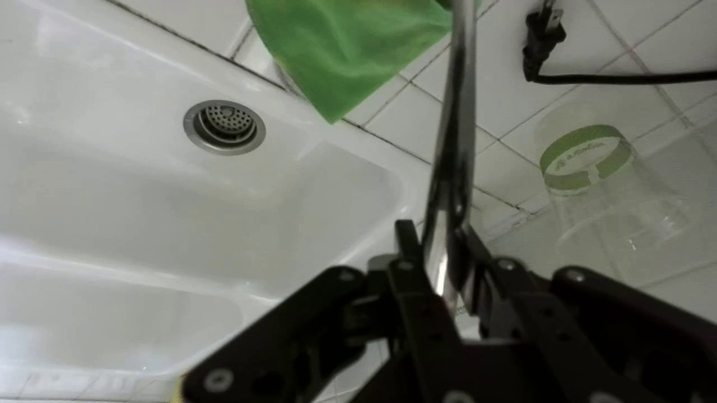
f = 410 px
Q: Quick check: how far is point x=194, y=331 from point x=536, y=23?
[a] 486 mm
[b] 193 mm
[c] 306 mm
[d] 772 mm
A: [d] 772 mm
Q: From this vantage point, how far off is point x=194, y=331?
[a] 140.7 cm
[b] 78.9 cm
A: [b] 78.9 cm
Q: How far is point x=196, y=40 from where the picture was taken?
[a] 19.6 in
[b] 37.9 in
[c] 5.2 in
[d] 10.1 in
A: [d] 10.1 in
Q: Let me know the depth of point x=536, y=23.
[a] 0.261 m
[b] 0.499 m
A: [a] 0.261 m
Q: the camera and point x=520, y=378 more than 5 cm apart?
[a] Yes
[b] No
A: [a] Yes
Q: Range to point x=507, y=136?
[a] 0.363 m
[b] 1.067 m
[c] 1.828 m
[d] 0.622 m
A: [a] 0.363 m
